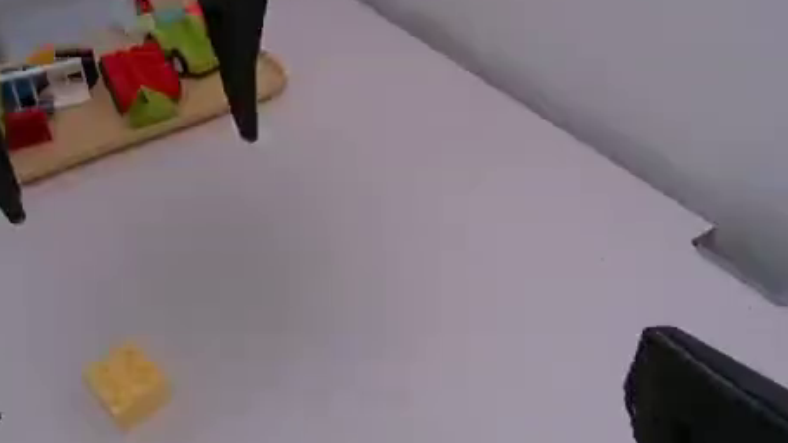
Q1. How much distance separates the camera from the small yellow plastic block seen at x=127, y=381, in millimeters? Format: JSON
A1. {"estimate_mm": 372}

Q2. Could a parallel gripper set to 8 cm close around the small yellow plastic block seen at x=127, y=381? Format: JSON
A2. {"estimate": true}

